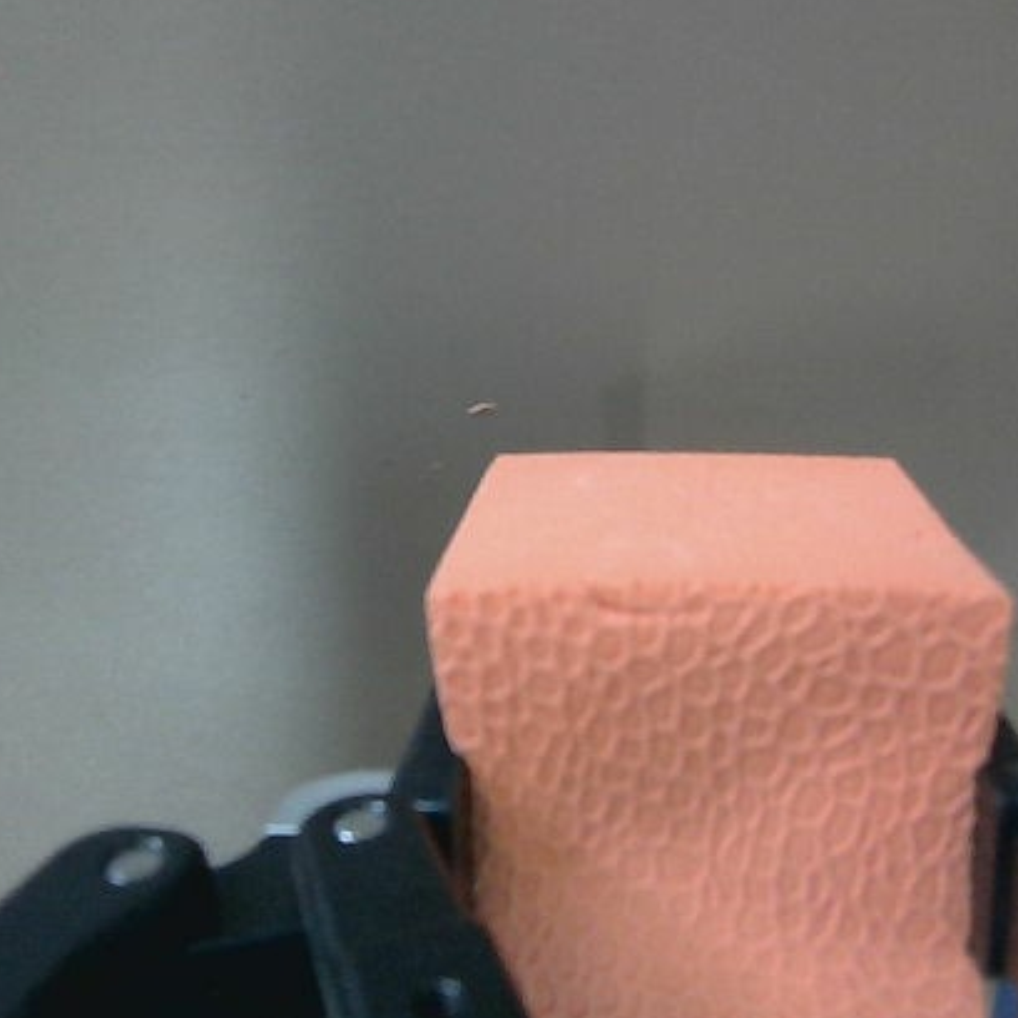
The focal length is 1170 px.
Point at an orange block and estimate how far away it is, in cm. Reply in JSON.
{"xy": [723, 668], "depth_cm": 11.8}
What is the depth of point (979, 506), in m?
0.20
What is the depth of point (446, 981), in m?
0.08
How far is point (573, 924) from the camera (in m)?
0.13
